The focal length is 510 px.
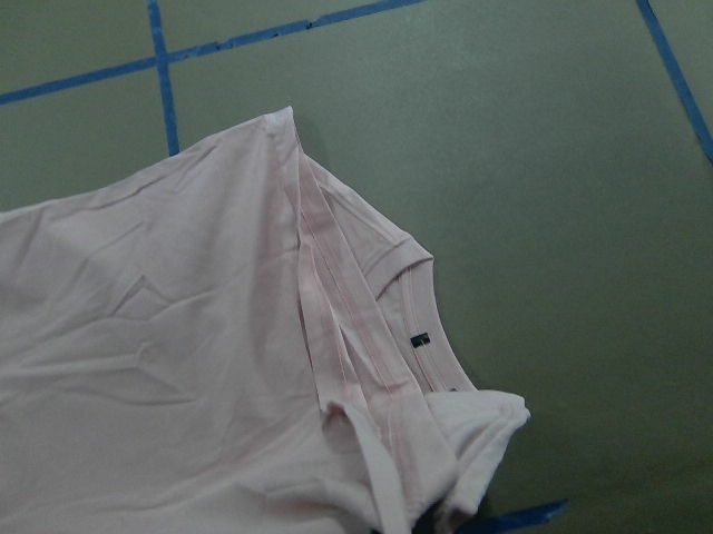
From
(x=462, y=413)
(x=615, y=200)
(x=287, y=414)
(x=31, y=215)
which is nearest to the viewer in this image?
(x=462, y=413)

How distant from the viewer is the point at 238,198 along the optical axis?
392 millimetres

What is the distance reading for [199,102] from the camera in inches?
16.38

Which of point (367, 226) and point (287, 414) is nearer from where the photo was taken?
point (287, 414)

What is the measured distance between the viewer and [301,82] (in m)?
0.415

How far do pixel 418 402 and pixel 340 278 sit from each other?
0.333 feet

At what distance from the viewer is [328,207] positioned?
386mm

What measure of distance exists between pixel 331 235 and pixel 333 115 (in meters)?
0.100

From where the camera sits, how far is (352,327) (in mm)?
361

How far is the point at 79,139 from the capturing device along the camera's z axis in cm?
41.4

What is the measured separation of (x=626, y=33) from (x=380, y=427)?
1.178 feet

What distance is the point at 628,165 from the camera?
38.0cm

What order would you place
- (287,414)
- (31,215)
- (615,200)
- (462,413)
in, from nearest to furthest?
(462,413) → (287,414) → (615,200) → (31,215)

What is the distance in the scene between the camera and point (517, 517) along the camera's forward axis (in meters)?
0.324

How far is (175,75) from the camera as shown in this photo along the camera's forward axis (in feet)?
1.391

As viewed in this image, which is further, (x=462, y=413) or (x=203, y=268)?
(x=203, y=268)

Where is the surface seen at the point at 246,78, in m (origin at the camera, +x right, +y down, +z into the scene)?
(-0.090, -0.152, 0.419)

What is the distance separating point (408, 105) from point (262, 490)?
298 mm

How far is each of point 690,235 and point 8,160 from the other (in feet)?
1.713

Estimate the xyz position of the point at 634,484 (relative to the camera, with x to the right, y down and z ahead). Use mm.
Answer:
(175, 139, 324)

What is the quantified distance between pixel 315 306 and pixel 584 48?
29.3 centimetres

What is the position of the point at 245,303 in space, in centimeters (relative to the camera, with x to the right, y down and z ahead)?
(-8.1, 2.7, 37.1)
